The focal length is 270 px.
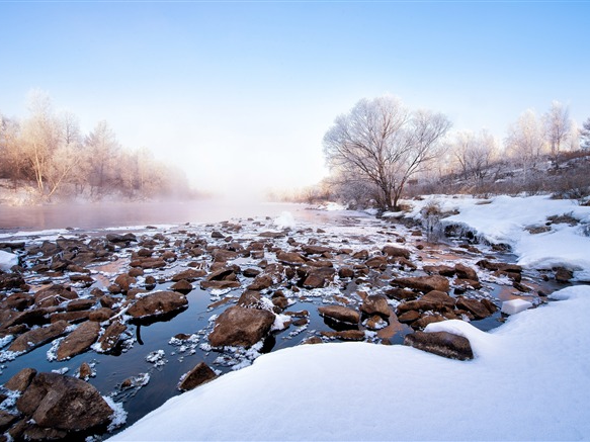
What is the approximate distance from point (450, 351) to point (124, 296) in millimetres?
4782

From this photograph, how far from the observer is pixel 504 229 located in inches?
337

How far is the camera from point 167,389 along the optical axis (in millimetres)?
2379

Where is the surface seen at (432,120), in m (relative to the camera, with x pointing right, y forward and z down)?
(10.22, 18.77, -7.38)

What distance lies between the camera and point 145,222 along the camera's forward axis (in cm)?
1640

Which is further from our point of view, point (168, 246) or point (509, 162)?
point (509, 162)

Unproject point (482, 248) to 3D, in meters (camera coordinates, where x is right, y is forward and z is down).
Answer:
(6.15, 8.20, 0.89)

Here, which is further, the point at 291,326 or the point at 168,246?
the point at 168,246

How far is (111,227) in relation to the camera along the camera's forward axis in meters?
13.8

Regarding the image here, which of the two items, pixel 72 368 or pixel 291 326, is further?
pixel 291 326

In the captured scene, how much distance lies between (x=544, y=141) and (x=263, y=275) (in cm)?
5676

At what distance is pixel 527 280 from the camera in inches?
193

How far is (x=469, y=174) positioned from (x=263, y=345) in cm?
4612

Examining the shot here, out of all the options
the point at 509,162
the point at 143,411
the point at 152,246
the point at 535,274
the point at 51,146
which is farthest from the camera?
the point at 509,162

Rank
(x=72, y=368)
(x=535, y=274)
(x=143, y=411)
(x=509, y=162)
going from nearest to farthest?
1. (x=143, y=411)
2. (x=72, y=368)
3. (x=535, y=274)
4. (x=509, y=162)

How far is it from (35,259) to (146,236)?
384 cm

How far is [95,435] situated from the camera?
192 cm

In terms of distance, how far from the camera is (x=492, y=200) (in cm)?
1247

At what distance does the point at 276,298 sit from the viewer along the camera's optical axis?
14.0 feet

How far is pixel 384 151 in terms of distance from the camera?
1982cm

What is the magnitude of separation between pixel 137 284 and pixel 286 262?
3.17 metres

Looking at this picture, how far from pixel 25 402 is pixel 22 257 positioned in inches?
274

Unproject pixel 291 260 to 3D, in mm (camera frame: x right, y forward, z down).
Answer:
(-39, 6853, 1015)
